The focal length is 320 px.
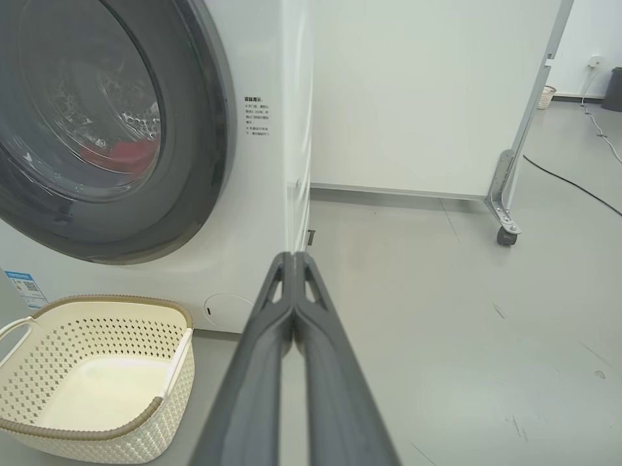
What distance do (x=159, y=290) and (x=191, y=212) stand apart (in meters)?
0.224

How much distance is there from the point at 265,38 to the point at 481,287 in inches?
27.81

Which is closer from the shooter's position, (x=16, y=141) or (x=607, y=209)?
(x=16, y=141)

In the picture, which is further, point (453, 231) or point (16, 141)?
point (453, 231)

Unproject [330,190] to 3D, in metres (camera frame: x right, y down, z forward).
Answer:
(0.069, -0.156, 1.197)

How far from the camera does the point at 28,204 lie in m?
0.455

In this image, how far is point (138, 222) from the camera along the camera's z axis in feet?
1.429

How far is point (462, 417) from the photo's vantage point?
0.498 metres

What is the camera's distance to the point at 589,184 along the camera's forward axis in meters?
1.261

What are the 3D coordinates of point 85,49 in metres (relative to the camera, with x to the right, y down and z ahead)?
(-0.289, -0.238, 0.391)

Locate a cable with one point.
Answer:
[611,207]

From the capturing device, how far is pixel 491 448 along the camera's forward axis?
1.499ft

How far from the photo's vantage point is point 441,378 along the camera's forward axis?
0.561 meters

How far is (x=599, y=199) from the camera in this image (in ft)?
3.864

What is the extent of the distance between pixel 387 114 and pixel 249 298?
0.672 m

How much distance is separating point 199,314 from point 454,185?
839mm

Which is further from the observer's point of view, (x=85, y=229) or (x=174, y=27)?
(x=85, y=229)

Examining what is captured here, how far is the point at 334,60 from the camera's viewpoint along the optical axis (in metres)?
0.873
